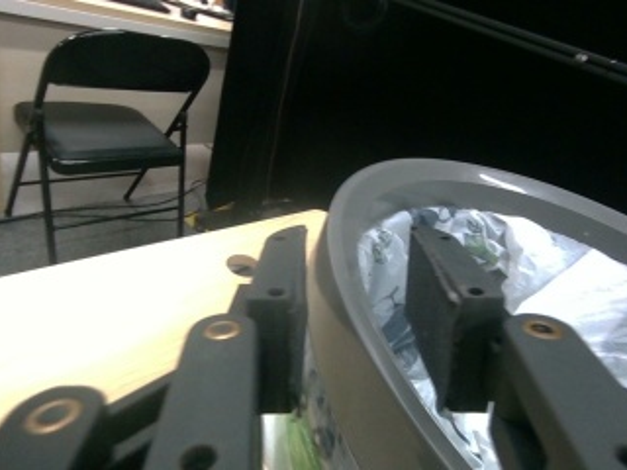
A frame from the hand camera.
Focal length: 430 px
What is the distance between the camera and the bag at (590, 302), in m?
~0.228 m
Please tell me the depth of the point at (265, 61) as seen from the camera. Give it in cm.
~146.7 cm
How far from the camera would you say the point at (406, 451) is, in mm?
~77 mm
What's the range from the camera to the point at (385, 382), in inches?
~3.2 in
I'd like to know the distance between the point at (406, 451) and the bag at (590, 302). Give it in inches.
~8.0 in
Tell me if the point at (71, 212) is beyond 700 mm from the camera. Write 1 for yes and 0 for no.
1
